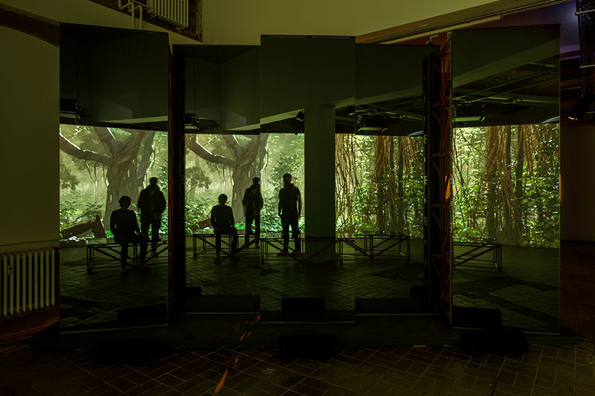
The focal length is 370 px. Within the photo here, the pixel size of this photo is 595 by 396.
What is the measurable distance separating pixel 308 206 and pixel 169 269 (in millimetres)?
1842

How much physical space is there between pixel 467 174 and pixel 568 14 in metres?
3.36

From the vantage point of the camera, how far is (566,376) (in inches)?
130

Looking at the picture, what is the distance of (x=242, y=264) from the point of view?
4.61 m

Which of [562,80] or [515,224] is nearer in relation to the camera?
[515,224]

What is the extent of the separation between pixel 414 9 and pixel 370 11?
59 cm

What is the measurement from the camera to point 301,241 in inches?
171

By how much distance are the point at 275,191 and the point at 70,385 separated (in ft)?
8.63

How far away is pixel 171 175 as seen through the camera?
4500mm

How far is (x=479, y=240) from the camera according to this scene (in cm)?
419

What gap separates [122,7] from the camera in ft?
15.6

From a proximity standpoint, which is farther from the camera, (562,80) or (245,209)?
(562,80)

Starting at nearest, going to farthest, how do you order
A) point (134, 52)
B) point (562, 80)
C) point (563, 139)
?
point (134, 52)
point (562, 80)
point (563, 139)

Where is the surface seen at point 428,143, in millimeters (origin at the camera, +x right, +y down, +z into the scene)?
(1628, -683, 4648)

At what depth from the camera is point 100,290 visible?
158 inches

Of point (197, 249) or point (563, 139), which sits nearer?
point (197, 249)

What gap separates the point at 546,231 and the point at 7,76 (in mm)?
6672

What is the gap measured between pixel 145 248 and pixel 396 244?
9.93 feet

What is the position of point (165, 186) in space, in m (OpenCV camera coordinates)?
(-1.49, -0.13, 4.23)

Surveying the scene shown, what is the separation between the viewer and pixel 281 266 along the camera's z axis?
435 centimetres

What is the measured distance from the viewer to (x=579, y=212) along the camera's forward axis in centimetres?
1127

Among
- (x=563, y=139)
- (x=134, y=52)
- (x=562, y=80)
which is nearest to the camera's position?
(x=134, y=52)

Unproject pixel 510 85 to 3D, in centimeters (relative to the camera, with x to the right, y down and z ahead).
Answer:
(231, -122, 406)
